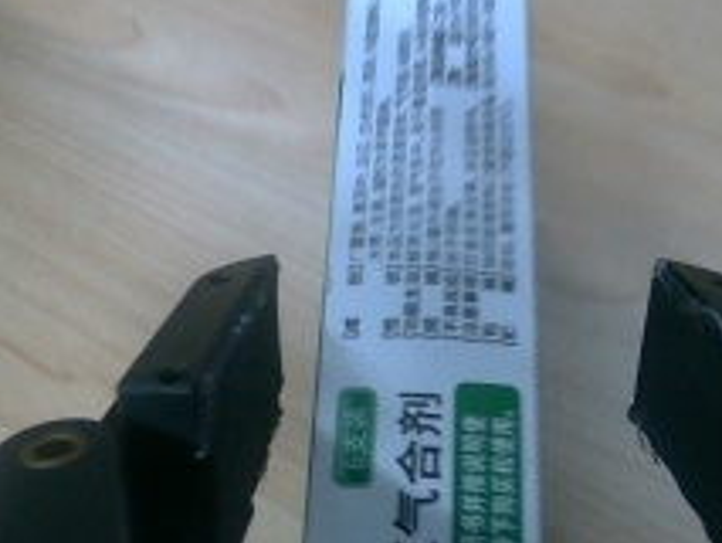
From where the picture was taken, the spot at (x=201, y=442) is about 7.1 centimeters away.
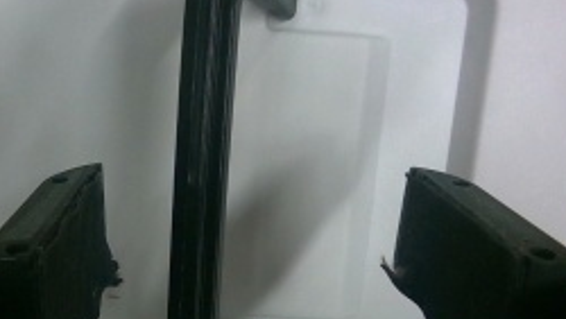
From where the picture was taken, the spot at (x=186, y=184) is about 9.2 centimeters away.
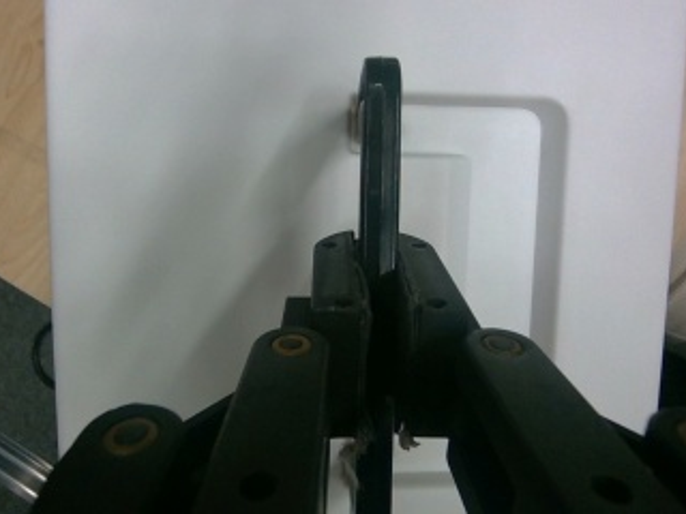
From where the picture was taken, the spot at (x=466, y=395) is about 7.1 centimeters away.
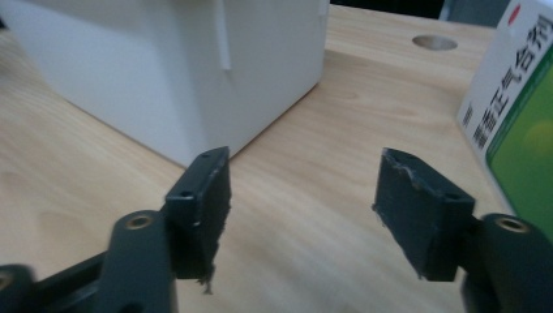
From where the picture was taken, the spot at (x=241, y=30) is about 14.9 centimeters away.
